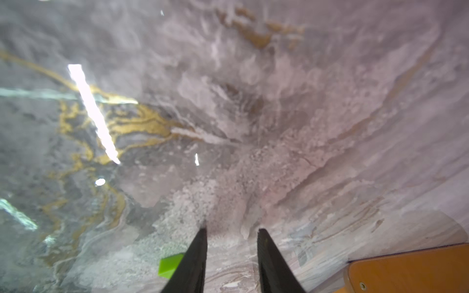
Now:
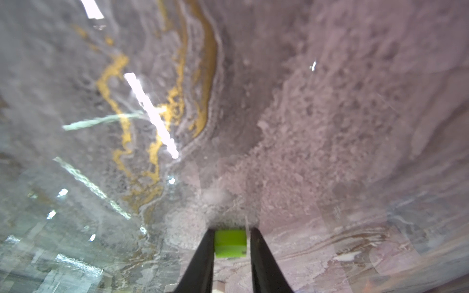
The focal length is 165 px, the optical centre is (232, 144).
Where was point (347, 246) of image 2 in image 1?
[230, 278]
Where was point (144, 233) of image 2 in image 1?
[54, 279]
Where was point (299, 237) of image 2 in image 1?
hidden
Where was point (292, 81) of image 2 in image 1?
[169, 213]
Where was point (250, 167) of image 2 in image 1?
[150, 242]
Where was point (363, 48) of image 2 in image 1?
[201, 206]
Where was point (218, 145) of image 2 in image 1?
[127, 232]
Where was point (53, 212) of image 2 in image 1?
out of view
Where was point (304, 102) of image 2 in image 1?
[178, 219]
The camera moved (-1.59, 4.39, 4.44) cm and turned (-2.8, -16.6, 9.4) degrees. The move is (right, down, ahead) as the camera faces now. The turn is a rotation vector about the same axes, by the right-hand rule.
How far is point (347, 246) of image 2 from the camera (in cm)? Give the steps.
Match in image 1: (230, 278)
Lens distortion: small, but non-square pixels can throw off triangulation
Depth ≈ 11.2 cm
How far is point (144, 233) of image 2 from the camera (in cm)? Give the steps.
Match in image 1: (54, 279)
Lens distortion: small, but non-square pixels can throw off triangulation
Depth ≈ 9.4 cm
